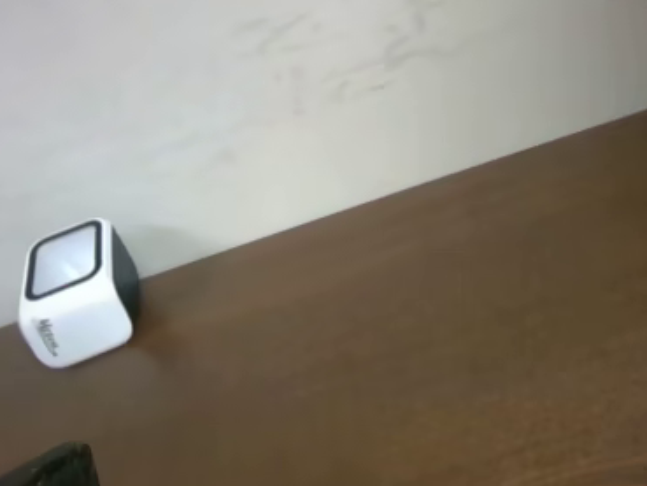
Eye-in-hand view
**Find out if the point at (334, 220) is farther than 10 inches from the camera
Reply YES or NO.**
YES

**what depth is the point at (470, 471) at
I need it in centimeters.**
Roughly 28.5 centimeters

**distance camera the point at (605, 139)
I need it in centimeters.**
Roughly 56.7 centimeters

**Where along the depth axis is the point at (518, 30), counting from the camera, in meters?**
Roughly 0.555 meters

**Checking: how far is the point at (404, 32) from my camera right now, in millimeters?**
Roughly 554 millimeters

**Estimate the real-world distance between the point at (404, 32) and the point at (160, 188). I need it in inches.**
Roughly 11.7 inches

